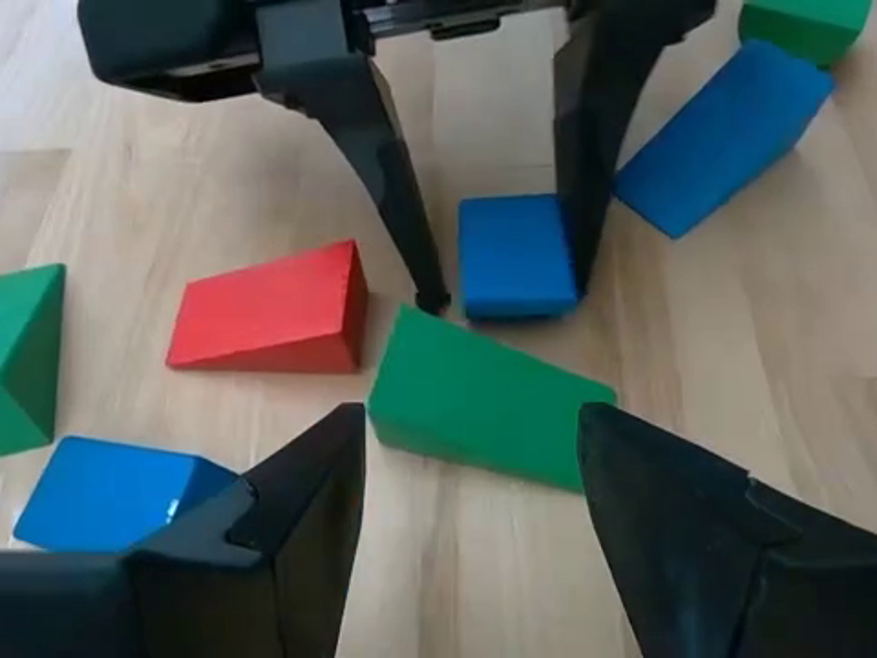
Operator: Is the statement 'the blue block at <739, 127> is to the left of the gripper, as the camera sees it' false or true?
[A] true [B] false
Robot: [B] false
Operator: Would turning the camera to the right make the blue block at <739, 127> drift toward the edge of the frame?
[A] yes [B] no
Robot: [B] no
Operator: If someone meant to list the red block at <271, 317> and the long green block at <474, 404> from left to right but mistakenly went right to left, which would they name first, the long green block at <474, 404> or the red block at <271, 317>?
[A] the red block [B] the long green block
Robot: [B] the long green block
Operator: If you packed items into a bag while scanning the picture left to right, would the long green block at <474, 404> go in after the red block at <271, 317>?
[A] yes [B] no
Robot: [A] yes
